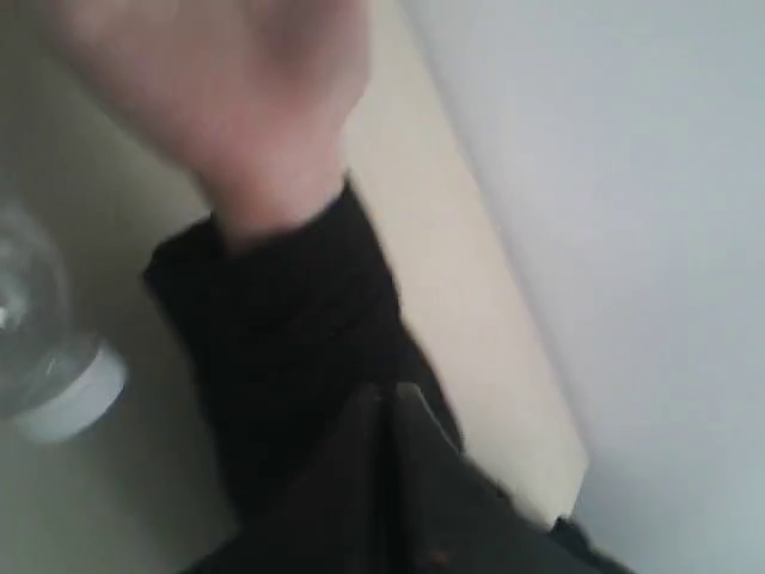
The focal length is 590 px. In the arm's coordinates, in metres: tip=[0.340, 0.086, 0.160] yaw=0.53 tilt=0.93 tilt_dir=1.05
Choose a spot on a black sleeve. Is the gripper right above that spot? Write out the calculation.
Black sleeve: pixel (287, 335)
Going straight down, the gripper lands at: (20, 353)
Offset right in the picture: about 0.050 m
Offset up in the picture: about 0.010 m
Picture right, in the arm's axes = (cos(yaw), sin(yaw)) = (cos(0.53), sin(0.53)) = (0.863, 0.506)
Picture up, in the arm's axes = (-sin(yaw), cos(yaw)) = (-0.506, 0.863)
Move = offset right * picture right + offset up * picture up = 0.050 * (0.863, 0.506) + 0.010 * (-0.506, 0.863) = (0.038, 0.034) m
New position = tip + move = (0.340, 0.086) + (0.038, 0.034) = (0.378, 0.120) m
Distance to move = sqrt(0.038^2 + 0.034^2) = 0.051 m
Lined up (within 0.02 m)? 0.051 >= 0.02, so no
